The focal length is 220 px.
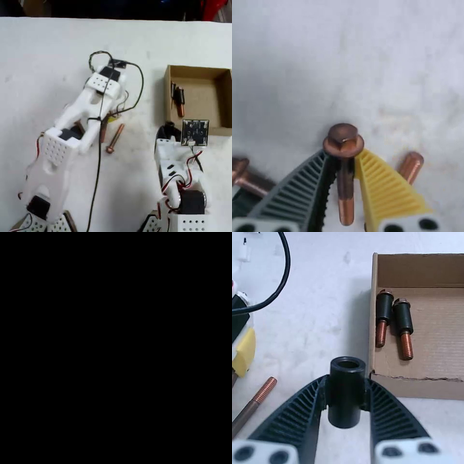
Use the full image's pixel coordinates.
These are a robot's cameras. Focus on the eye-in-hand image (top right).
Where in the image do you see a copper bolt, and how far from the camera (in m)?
(344, 192), 0.134 m

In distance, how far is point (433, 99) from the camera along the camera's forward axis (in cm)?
11.9

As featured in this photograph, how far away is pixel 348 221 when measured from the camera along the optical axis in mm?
157

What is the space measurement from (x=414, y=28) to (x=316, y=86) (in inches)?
2.28

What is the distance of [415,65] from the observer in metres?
0.11

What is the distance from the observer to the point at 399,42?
0.11 metres

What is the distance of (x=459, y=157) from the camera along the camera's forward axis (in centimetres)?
13.6

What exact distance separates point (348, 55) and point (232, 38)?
59 millimetres

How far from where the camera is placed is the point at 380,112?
4.97 inches

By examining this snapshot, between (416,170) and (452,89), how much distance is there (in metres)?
0.05

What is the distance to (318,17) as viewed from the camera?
10.6 centimetres

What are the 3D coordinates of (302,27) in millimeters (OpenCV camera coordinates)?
(-22, -43, 109)

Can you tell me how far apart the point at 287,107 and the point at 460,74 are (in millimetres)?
96

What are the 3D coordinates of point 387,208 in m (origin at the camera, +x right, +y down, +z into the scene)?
(0.015, 0.036, 0.085)

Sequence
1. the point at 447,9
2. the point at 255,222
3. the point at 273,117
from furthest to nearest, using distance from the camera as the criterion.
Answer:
1. the point at 273,117
2. the point at 447,9
3. the point at 255,222

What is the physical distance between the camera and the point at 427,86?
4.54 inches

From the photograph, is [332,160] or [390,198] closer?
[390,198]

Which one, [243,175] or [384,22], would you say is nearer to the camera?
[384,22]
